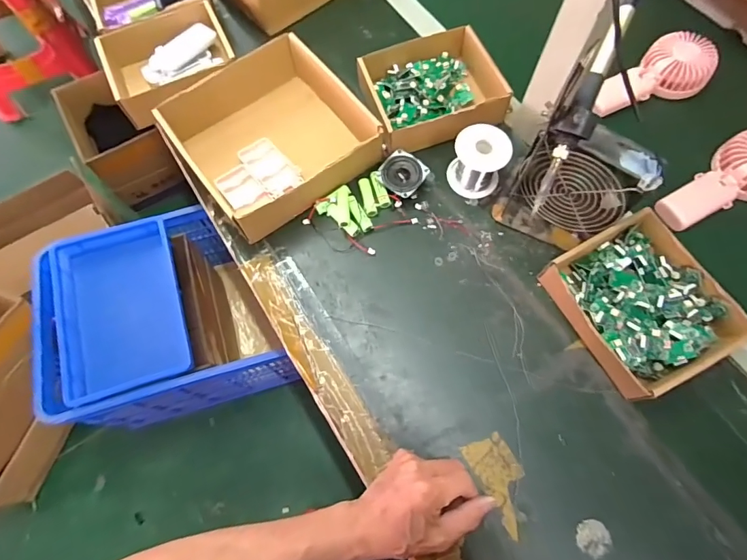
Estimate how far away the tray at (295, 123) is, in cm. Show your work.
Edge pixels: (199, 180), (343, 83)
True size ≈ 22.3 cm
Apparent size = √((343 - 199)² + (180 - 83)²) = 174 px
Focal length ≈ 430 px
Depth = focal length × true size / apparent size = 430 × 22.3 / 174 = 55.1 cm
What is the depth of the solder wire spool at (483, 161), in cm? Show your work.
Edge pixels: (495, 126), (459, 195)
True size ≈ 9.7 cm
Apparent size = √((495 - 459)² + (195 - 126)²) = 78 px
Depth = focal length × true size / apparent size = 430 × 9.7 / 78 = 53.5 cm
